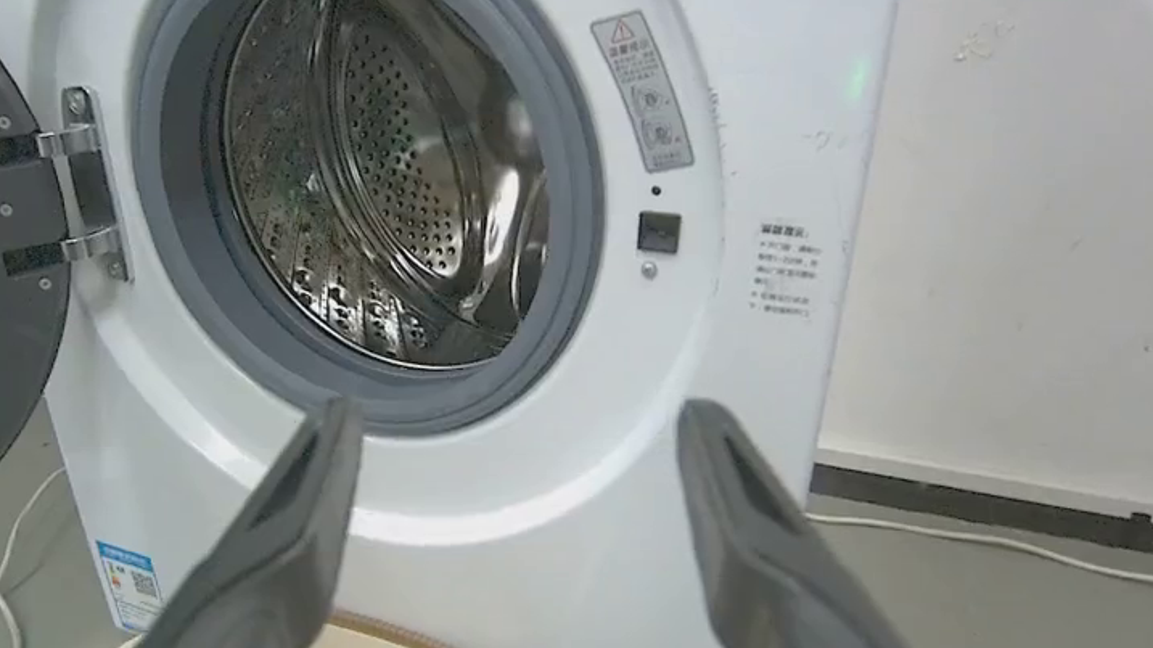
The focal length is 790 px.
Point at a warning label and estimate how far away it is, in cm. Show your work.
Location: (626, 44)
Edge pixels: (616, 17), (674, 167)
Size in the image = sqrt((674 - 616)**2 + (167 - 17)**2) = 161 px
True size ~ 7.9 cm
Distance = focal length * true size / size in the image = 790 * 7.9 / 161 = 38.8 cm
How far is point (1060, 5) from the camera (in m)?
0.724
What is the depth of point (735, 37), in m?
0.358
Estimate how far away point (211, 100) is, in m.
0.566
